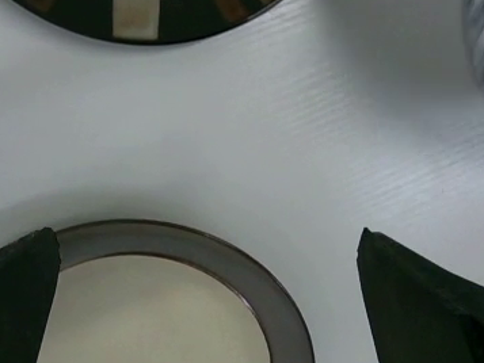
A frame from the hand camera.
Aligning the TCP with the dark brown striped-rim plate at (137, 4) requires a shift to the left.
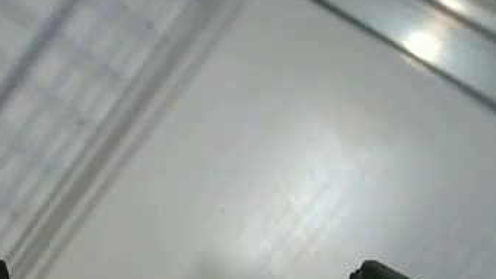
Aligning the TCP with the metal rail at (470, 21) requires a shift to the right.
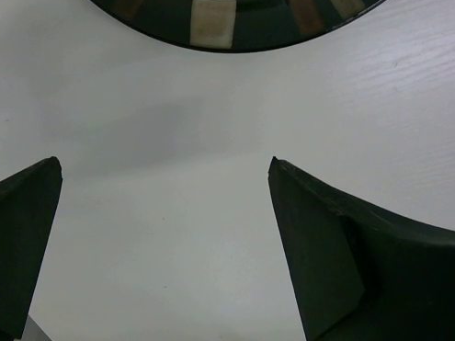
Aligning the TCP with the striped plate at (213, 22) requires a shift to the right.
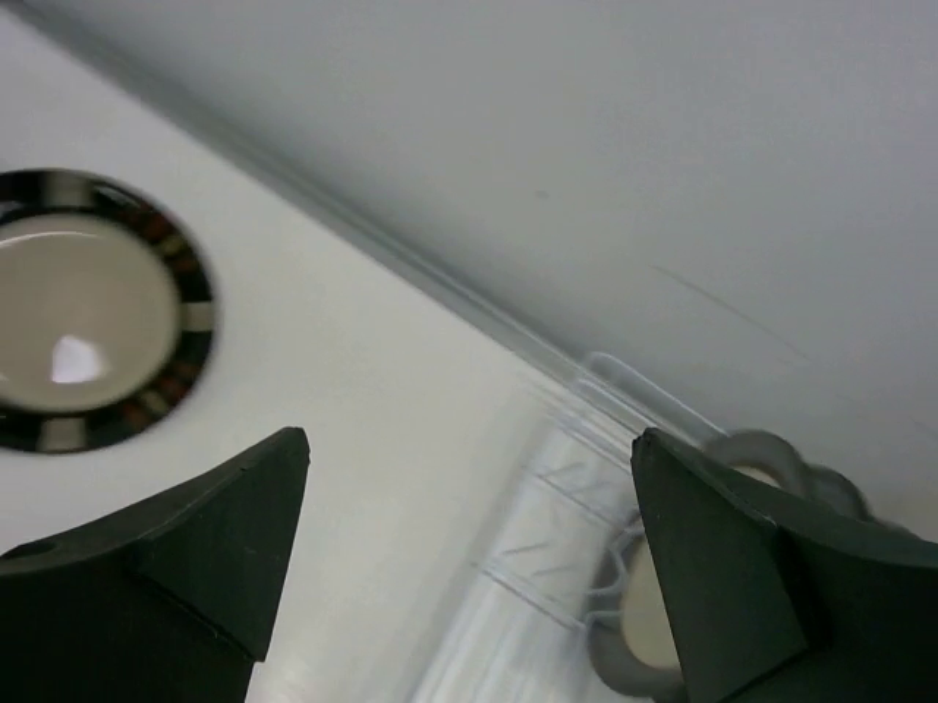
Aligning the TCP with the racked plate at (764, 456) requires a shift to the right.
